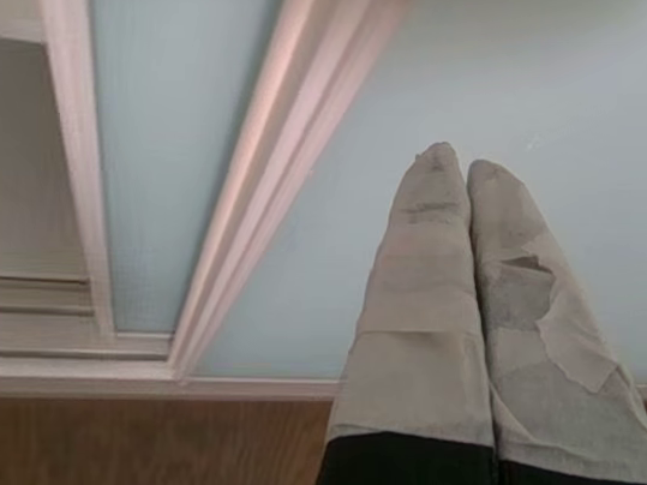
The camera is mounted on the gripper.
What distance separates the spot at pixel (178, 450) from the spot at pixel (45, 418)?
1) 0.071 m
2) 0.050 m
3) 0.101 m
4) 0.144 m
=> 4) 0.144 m
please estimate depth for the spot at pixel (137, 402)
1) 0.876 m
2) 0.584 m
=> 1) 0.876 m
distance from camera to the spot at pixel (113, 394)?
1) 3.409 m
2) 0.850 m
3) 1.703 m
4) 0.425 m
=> 2) 0.850 m
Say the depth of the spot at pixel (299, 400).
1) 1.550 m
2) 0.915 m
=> 2) 0.915 m
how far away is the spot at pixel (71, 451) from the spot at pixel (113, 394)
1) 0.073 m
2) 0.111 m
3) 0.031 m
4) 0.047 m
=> 1) 0.073 m
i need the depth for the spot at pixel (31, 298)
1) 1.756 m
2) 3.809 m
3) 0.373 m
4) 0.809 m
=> 4) 0.809 m
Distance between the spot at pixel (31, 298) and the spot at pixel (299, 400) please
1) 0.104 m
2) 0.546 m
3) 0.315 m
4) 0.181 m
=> 3) 0.315 m
